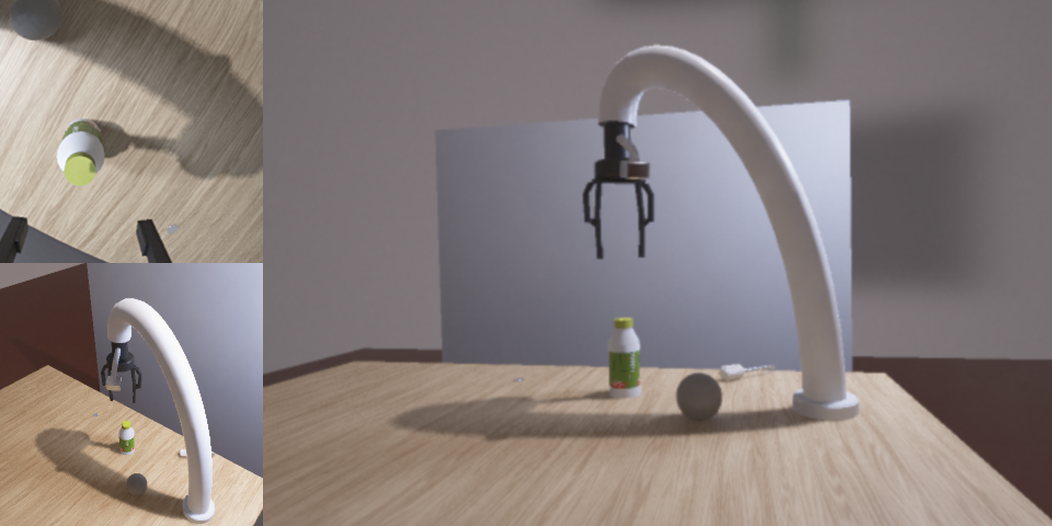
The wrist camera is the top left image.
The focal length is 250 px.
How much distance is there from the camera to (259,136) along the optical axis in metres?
0.393

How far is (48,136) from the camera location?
0.334m

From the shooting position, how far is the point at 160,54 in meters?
0.332

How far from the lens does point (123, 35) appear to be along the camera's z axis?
0.318 m

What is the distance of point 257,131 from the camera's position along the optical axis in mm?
390

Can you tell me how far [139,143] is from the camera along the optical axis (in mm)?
358

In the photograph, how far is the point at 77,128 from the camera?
0.280 meters

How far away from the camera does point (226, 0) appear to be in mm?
328

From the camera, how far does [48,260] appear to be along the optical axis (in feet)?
2.403
